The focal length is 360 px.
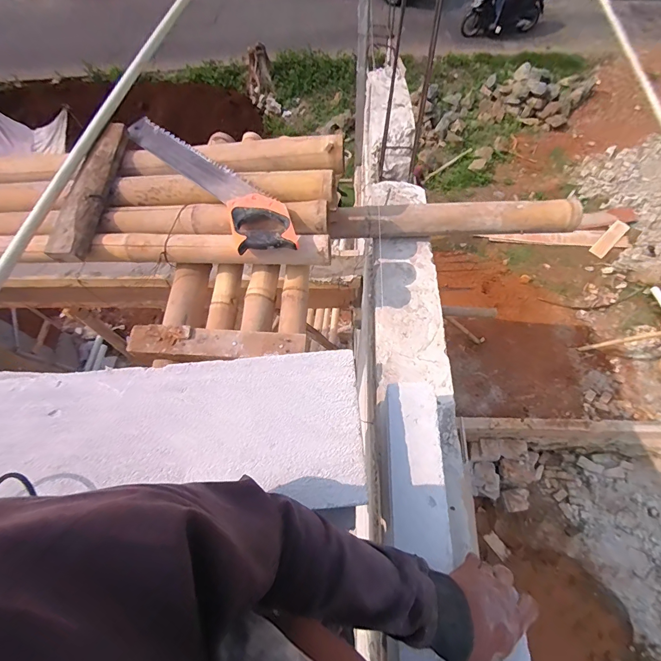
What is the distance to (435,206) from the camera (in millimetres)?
879

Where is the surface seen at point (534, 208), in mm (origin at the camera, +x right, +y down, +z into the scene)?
(498, -296, 871)

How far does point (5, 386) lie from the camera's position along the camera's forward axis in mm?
491

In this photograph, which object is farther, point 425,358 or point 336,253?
point 336,253

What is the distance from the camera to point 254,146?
2.545ft

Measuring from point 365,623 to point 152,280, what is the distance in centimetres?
171.3

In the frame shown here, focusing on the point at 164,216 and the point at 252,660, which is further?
the point at 164,216

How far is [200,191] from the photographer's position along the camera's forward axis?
0.738m

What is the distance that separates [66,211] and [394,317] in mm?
719

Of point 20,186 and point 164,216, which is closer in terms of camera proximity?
point 164,216

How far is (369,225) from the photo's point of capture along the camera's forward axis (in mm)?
910

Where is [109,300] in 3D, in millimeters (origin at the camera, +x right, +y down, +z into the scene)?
(-1090, -147, 1762)

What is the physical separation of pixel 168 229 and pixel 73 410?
409 millimetres

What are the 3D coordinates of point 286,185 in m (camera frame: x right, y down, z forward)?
(-0.091, -0.298, 0.735)

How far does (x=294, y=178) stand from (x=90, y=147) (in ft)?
1.512

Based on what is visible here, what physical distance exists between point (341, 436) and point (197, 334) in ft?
1.123

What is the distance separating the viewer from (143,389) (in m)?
0.488

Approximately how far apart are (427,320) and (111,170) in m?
0.762

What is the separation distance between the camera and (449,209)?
880 mm

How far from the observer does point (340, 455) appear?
17.40 inches

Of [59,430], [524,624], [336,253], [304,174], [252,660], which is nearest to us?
[252,660]

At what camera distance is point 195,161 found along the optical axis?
79.0 cm

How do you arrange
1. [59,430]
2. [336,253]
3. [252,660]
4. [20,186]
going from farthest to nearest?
[336,253] > [20,186] > [59,430] > [252,660]
